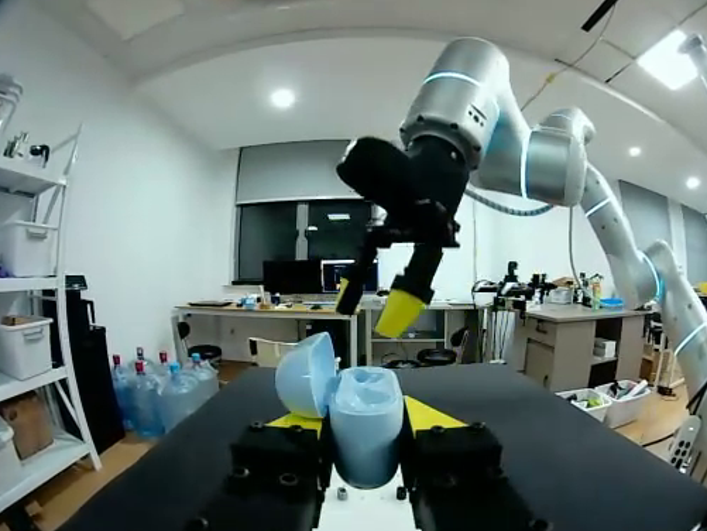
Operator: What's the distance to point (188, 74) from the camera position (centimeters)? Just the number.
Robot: 159
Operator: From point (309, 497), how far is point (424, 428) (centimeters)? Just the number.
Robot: 4
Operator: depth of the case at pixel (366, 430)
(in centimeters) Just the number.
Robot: 9
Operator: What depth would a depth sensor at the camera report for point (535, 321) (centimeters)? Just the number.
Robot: 174
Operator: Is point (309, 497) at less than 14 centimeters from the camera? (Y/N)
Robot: Y
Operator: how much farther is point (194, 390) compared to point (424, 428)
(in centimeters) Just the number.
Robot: 132
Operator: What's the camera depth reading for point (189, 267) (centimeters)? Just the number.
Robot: 262
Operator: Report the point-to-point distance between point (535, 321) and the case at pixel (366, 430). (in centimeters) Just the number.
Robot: 209
